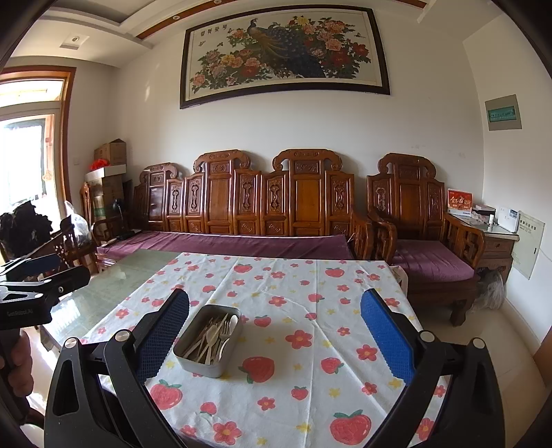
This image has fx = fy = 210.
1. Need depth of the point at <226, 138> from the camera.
Around 1633 millimeters.
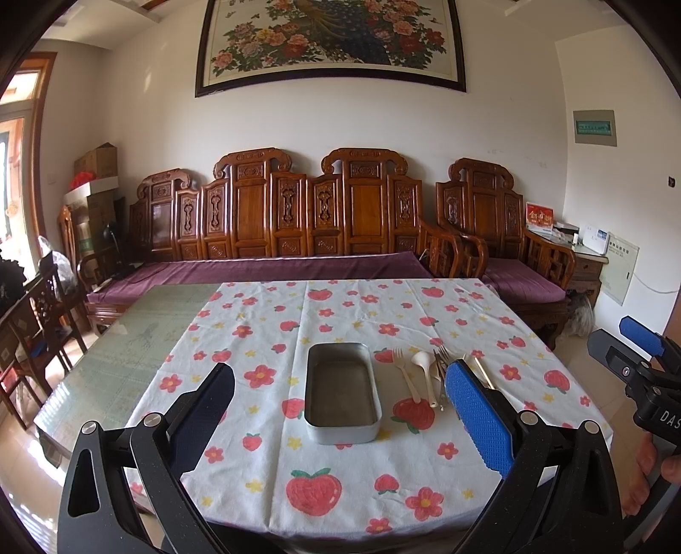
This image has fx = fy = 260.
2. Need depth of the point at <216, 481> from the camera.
Around 292 millimeters.
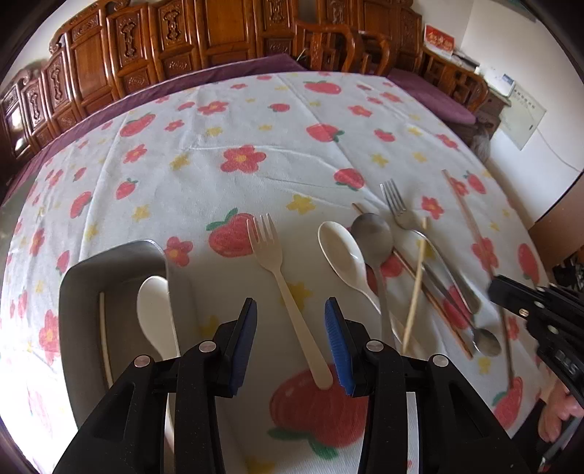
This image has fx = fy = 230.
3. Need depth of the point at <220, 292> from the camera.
Around 180 millimeters.
